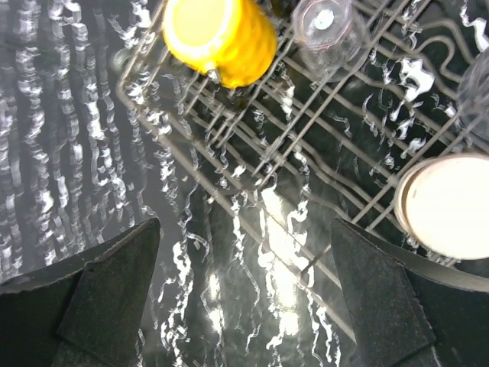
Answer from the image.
### Need the left-right offset of the yellow mug wrt the fingertips. Reply in plain English.
It's 1.7 centimeters left.

### how much further does the gripper need to advance to be level with the yellow mug
Reply in plain English.
Approx. 18.5 centimeters.

